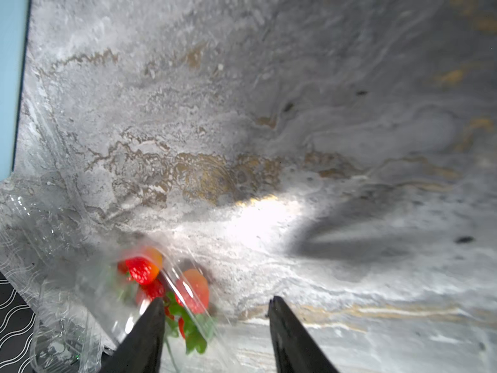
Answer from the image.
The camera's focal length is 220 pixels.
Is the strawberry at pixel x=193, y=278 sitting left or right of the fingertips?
Left.
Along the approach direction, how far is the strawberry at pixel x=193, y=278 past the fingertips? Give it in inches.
About 2.0 inches.
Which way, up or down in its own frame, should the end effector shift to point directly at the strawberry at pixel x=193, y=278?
Down.
